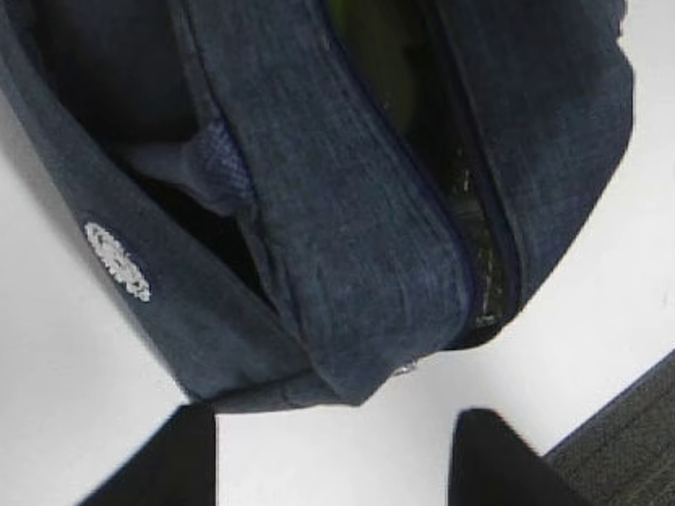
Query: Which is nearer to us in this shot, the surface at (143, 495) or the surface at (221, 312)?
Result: the surface at (143, 495)
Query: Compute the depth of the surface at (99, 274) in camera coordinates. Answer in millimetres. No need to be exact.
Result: 344mm
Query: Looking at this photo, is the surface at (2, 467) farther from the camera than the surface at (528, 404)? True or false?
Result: false
